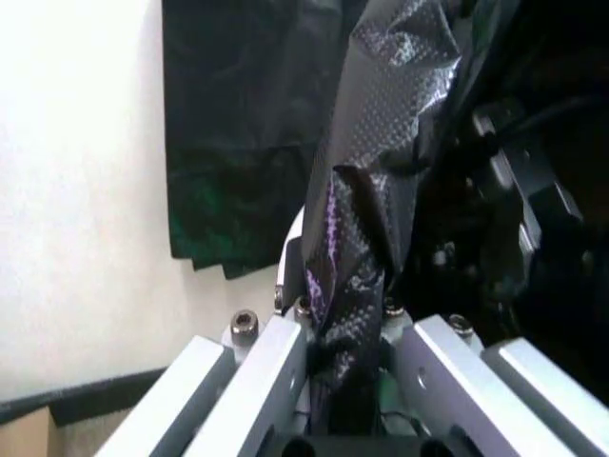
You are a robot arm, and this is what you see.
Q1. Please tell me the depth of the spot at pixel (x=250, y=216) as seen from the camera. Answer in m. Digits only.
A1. 0.389

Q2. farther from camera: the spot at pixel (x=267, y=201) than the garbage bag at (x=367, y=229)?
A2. yes

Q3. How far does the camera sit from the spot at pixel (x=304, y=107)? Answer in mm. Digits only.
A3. 364

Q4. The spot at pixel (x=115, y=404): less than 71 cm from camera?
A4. yes

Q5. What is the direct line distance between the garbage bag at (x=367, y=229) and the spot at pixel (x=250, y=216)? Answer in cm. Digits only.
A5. 31.7

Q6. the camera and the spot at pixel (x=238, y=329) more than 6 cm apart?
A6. yes

